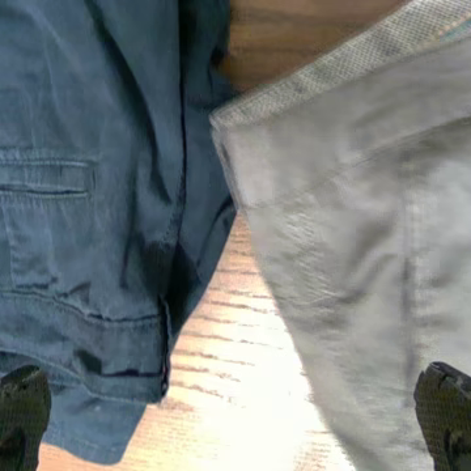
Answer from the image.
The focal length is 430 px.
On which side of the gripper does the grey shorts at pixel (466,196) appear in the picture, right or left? right
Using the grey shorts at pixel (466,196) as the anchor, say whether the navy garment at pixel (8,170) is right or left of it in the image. left
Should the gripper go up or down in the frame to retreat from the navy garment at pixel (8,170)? down
